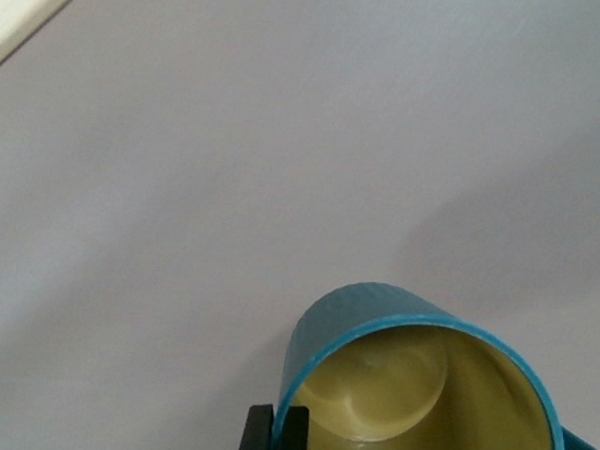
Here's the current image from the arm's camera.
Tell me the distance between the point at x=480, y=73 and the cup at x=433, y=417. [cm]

Somewhere around 20.8 cm.

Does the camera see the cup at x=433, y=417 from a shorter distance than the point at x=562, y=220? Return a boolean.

true

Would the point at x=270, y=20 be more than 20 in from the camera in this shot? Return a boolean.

false

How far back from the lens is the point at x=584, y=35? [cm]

Somewhere near 30.5 cm.

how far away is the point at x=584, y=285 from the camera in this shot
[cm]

I'd estimate 32.4 cm.

